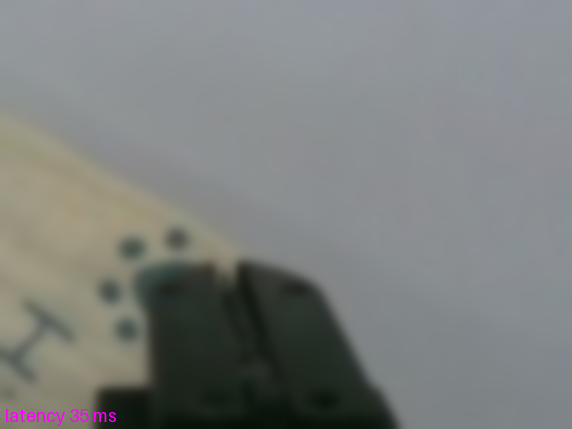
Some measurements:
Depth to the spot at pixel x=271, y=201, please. 0.190 m
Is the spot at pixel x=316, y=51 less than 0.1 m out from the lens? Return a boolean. false
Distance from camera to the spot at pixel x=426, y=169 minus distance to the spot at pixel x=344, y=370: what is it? 0.110 m
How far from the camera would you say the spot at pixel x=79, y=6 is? 0.222 m
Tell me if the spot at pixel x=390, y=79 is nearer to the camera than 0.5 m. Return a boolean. true
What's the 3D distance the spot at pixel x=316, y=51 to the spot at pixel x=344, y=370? 0.139 m
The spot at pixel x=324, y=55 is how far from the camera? 0.216 m
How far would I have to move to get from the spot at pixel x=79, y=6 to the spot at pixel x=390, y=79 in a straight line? 0.079 m
